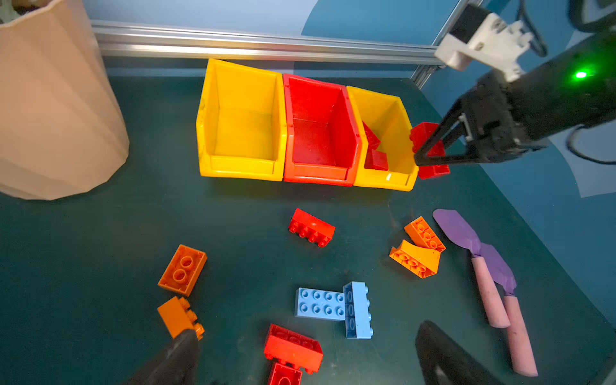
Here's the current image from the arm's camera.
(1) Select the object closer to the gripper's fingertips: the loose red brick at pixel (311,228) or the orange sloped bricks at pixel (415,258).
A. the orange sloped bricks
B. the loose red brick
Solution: B.
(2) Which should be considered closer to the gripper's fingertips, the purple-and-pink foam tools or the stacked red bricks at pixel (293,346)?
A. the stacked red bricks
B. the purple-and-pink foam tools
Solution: A.
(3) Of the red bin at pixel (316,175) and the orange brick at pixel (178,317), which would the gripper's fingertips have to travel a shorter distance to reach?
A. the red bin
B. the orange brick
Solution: B.
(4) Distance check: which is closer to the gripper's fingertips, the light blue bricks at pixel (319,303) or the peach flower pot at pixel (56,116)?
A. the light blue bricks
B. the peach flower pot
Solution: A.
